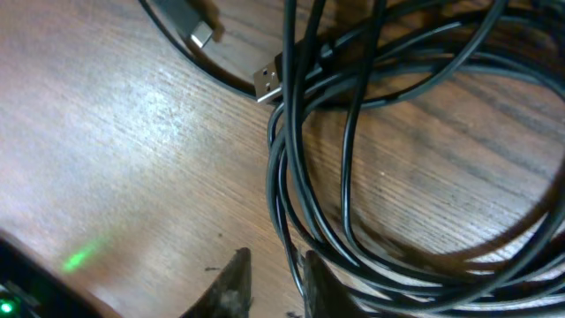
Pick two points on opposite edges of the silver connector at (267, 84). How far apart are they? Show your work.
Actual size ≈ 1.3 cm
Opposite edges: (265, 66), (270, 99)
Size in the image = sqrt((270 - 265)^2 + (99 - 66)^2) = 33 px
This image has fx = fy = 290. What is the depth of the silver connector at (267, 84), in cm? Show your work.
Distance = focal length * actual size / size in the image = 290 * 1.3 / 33 = 11.4 cm
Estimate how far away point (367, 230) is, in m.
0.125
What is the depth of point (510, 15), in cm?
7.6
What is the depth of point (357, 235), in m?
0.128
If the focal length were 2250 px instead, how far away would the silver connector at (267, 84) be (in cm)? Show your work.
Distance = focal length * actual size / size in the image = 2250 * 1.3 / 33 = 88.6 cm
